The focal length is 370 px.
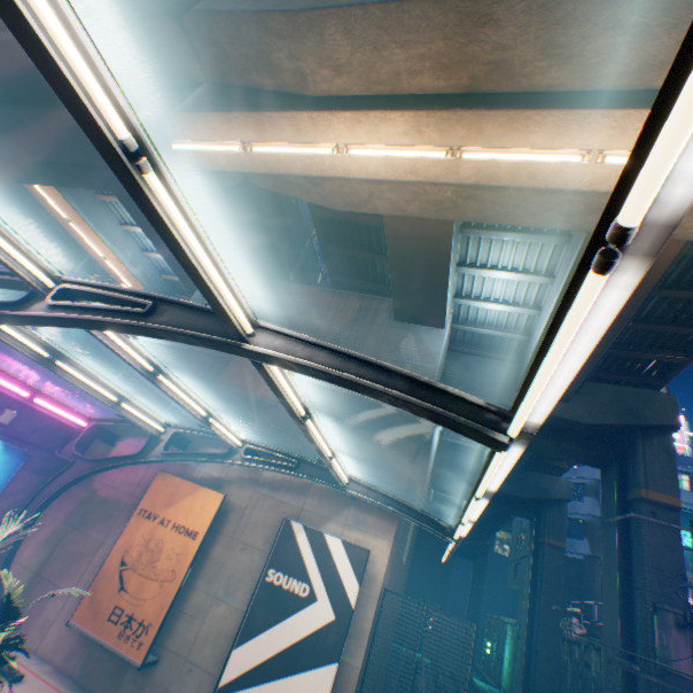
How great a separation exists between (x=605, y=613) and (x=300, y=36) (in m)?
20.4

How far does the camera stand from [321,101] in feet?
25.8

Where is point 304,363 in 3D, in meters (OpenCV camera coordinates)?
(-0.47, 0.18, 4.11)

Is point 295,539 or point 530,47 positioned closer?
point 530,47

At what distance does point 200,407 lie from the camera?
937 centimetres

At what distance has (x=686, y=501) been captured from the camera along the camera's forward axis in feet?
94.3

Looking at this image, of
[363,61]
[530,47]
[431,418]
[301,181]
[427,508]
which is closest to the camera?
[431,418]

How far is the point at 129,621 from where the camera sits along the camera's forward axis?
10.1 metres

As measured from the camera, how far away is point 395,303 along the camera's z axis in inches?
564

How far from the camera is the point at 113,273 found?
20.7 meters

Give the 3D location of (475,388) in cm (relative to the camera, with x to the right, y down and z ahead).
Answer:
(596, 192, 1690)

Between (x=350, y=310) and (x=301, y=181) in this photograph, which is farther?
(x=350, y=310)

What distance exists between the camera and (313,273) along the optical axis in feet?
65.8

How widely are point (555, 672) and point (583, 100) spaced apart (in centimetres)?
2914

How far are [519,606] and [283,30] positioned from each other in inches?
1800

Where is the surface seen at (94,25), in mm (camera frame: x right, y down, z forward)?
(-6144, -7826, 8951)

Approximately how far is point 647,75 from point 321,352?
708cm

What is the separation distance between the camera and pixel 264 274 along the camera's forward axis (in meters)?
18.6

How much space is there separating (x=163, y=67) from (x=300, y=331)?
9526 mm

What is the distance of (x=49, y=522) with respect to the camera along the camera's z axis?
12.9 metres

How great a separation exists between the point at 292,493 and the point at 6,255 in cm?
969

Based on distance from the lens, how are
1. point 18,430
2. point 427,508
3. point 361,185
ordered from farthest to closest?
point 427,508 > point 18,430 > point 361,185

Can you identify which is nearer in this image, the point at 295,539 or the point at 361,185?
the point at 361,185
